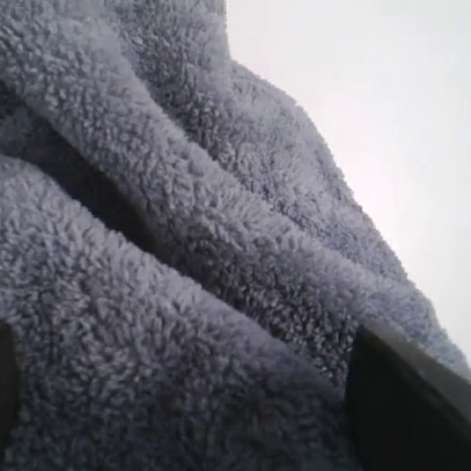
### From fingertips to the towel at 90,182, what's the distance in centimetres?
6.1cm

